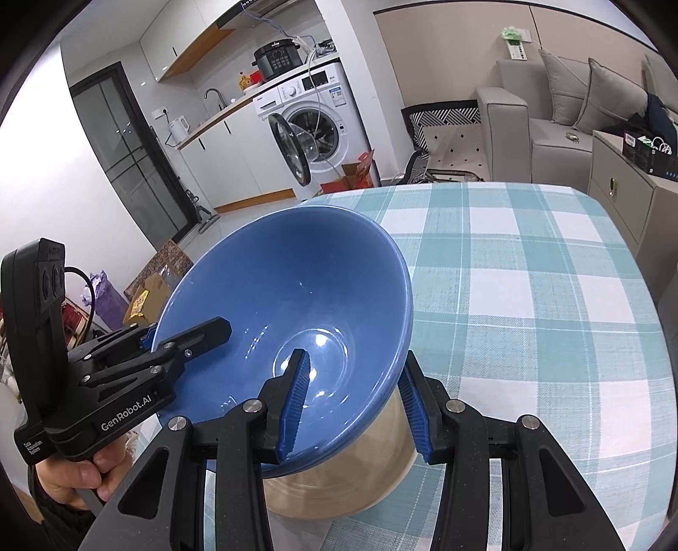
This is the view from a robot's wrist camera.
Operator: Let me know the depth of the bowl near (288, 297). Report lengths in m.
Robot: The camera is 0.199 metres from the bowl near (288, 297).
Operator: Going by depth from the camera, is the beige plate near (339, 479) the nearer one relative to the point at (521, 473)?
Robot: no
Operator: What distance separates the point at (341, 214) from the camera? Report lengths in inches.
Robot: Its depth is about 6.1 inches.
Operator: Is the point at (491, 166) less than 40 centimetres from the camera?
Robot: no
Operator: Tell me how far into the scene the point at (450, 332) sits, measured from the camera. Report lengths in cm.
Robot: Maybe 25.4 centimetres.
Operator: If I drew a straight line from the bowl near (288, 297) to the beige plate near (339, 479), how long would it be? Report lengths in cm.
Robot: 15.5 centimetres or so.
